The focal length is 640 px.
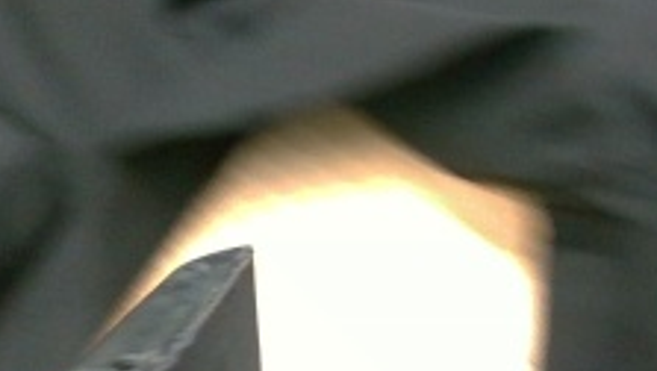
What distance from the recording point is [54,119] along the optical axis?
0.254 m

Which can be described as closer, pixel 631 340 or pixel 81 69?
pixel 631 340

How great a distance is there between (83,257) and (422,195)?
0.111 meters

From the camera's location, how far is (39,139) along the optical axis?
0.251 m

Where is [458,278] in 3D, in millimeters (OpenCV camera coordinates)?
(40, 28, 190)

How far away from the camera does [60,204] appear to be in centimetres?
23.3

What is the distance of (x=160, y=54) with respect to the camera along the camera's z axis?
0.265 m

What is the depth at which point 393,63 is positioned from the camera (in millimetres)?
230

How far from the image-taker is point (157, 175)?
9.10 inches

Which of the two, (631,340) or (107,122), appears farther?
(107,122)

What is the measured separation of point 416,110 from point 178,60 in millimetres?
96

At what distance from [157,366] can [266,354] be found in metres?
0.121

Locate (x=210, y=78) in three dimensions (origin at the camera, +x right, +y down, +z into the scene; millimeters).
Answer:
(-42, -39, 250)

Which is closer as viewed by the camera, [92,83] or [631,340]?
[631,340]

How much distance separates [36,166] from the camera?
0.786 ft

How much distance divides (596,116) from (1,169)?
20.4 cm

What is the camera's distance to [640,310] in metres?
0.174

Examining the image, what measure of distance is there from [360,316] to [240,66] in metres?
0.112

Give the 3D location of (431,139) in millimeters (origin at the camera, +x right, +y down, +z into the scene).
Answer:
(37, -16, 223)

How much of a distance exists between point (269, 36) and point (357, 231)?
3.64 inches

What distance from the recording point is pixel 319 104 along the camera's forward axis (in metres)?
0.234
